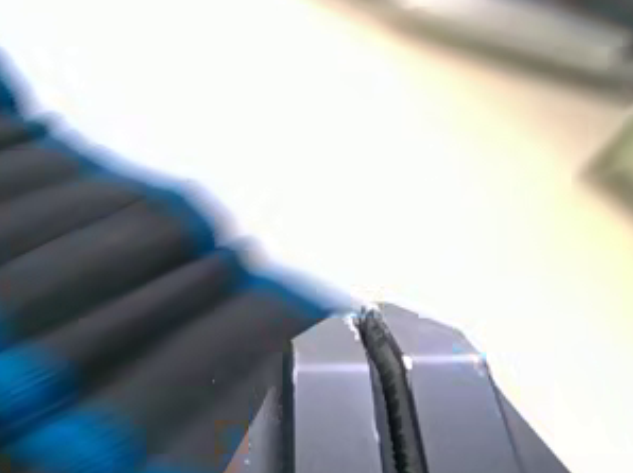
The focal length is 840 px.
Is point x=383, y=310 located more distant from the camera compared to point x=474, y=7? Answer yes or no.
No.
How far off is point x=120, y=183 from whoever took this picture (m)?
0.235 m.
Looking at this photo, what's the depth of point x=60, y=107 (m)?
0.271 m.
What's the distance from my viewpoint to point x=436, y=384 (m)?
0.075 m.
